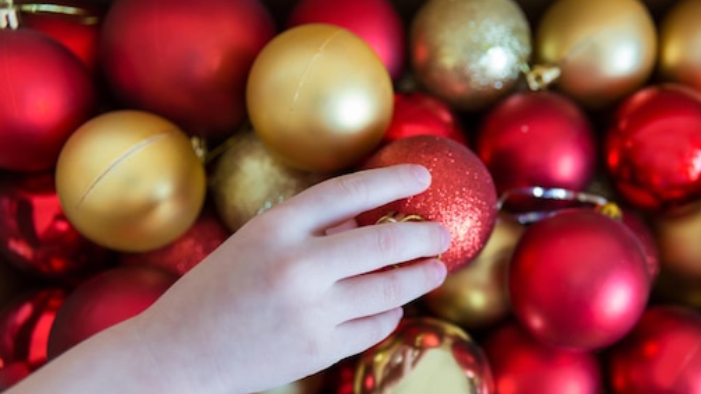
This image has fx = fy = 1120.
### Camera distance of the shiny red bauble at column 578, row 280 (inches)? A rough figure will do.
Approximately 18 in.

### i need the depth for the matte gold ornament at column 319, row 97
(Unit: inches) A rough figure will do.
It's 18 in away.

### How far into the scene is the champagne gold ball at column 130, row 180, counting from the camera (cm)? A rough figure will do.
45 cm.

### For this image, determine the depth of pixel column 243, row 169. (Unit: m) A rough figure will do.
The camera is 0.48 m from pixel column 243, row 169.

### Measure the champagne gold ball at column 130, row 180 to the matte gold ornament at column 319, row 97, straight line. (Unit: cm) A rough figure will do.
About 8 cm, straight-line.

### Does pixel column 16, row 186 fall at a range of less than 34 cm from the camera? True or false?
false

